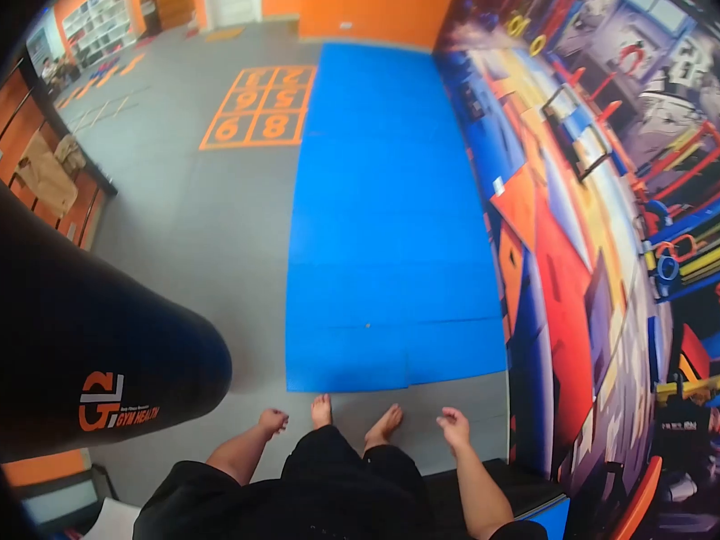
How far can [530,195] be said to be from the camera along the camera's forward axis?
123.9 centimetres

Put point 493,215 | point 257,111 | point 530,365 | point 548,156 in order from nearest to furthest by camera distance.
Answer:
point 548,156
point 530,365
point 493,215
point 257,111

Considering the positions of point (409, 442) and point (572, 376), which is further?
point (409, 442)

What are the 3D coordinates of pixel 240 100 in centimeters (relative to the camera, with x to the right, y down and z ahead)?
(-105.4, -145.9, 189.5)

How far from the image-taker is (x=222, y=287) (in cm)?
129.6

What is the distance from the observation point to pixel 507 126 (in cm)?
135.8

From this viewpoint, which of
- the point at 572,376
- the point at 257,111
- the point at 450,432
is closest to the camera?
the point at 450,432

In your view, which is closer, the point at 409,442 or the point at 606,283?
the point at 606,283

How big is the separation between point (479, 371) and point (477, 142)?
1.568 meters

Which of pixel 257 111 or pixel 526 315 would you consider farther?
pixel 257 111

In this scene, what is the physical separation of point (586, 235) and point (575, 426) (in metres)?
0.833

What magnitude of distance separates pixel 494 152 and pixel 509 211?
447 mm

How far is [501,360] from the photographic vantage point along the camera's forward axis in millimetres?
1418

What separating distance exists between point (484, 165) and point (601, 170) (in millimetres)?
1013

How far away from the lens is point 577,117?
79.8 centimetres

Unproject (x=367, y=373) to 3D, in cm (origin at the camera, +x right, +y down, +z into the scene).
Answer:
(3.4, 52.5, 133.9)

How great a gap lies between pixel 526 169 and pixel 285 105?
185.9 centimetres

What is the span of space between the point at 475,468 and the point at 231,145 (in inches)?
84.44

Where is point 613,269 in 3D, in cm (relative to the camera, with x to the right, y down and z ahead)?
(95.3, -0.7, 71.3)

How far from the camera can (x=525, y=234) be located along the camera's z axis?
51.52 inches

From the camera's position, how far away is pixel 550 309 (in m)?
1.104

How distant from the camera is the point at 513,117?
1273 millimetres

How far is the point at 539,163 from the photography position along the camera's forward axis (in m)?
1.136
